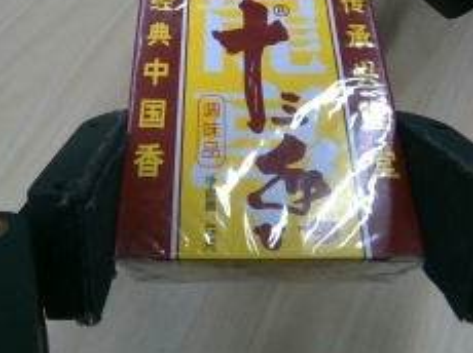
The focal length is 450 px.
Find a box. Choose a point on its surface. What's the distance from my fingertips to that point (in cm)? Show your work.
Where the fingertips would meet: pixel (260, 144), depth ≈ 11.4 cm
Box: pixel (266, 183), depth ≈ 7.9 cm
Ahead = object depth - fingertip depth = 7.9 - 11.4 = -3.5 cm
Right of the fingertips ≈ -0.2 cm
Down from the fingertips ≈ 0.5 cm
Total distance = √(ahead² + right² + down²) = √((-3.5)² + (-0.2)² + 0.5²) = 3.5 cm
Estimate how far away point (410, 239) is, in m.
0.076
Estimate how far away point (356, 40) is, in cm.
9.4
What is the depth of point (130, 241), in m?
0.075
